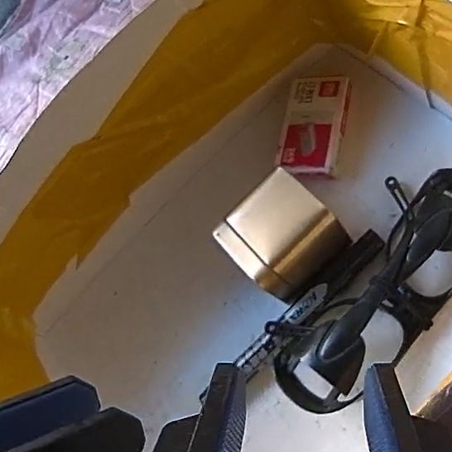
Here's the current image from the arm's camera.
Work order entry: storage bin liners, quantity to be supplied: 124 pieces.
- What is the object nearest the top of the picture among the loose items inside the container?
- It is a small red and white box.
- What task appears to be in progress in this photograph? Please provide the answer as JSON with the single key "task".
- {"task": "picking up or placing small items in a container"}
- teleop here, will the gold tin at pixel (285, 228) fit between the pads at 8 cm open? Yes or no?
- Yes
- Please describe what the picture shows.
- The picture shows the open jaws of a gripper over a white container edged with yellowish-brown tape, which holds a gold metallic object, a black marker, a small red and white box and a tangle of black items.
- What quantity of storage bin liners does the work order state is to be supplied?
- The work order states that 124 pieces are to be supplied.
